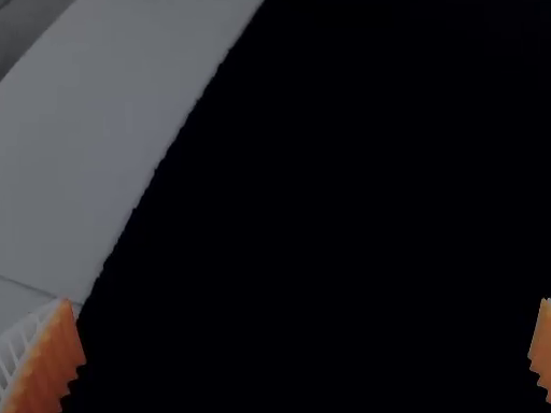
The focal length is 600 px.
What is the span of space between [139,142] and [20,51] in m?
1.697

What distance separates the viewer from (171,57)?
0.493 meters

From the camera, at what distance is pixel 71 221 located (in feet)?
1.228

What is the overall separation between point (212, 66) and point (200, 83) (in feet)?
0.083

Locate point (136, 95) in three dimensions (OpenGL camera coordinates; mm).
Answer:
(-113, 90, -459)

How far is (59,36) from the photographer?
1.714ft

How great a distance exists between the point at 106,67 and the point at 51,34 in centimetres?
10.0

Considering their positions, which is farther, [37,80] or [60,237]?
[37,80]

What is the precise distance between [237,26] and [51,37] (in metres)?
0.187

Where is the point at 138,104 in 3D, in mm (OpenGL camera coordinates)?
(-109, 80, -450)

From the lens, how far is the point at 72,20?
1.772 feet

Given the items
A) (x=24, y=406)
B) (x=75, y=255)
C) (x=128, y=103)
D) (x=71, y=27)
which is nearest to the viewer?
(x=24, y=406)

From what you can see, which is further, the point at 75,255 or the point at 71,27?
the point at 71,27

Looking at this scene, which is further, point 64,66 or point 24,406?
point 64,66

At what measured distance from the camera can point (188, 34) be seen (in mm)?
517

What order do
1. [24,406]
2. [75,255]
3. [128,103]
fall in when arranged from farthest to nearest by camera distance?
[128,103] → [75,255] → [24,406]

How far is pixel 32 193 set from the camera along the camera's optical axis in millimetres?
391

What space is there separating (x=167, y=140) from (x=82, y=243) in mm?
105

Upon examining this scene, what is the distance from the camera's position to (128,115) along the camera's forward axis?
44.1cm

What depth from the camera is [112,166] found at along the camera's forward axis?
0.406 m

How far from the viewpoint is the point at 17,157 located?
0.415 meters

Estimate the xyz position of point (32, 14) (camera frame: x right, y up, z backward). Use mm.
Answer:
(-956, 746, -1992)

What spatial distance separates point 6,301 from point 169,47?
27.2 cm
